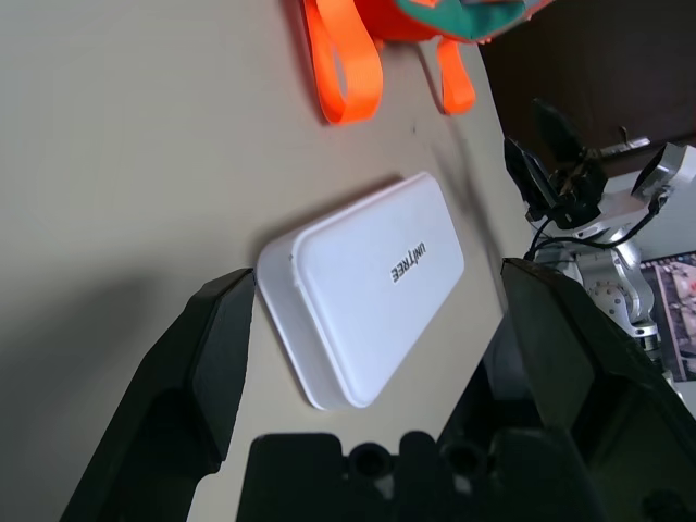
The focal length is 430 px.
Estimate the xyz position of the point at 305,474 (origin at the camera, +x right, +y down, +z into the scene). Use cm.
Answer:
(-0.6, 3.0, 6.1)

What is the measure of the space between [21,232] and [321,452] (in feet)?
0.329

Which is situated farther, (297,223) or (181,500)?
(297,223)

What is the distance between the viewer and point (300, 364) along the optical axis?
0.647 feet

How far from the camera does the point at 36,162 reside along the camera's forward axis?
0.116 m

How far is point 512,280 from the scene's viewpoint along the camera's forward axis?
0.116 meters

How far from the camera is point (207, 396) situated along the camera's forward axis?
0.081 m

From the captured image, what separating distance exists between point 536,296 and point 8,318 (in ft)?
0.424

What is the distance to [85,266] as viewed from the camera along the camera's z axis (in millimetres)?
122

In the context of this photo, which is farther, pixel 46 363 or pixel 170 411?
pixel 46 363

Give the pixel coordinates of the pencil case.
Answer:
(365,287)

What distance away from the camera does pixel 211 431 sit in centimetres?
8.2

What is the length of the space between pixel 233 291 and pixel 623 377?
8.1cm

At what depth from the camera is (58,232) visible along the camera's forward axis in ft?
0.386

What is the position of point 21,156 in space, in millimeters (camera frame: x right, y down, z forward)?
(-88, -29, 113)

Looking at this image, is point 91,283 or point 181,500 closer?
point 181,500

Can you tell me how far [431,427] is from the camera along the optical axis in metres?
0.293
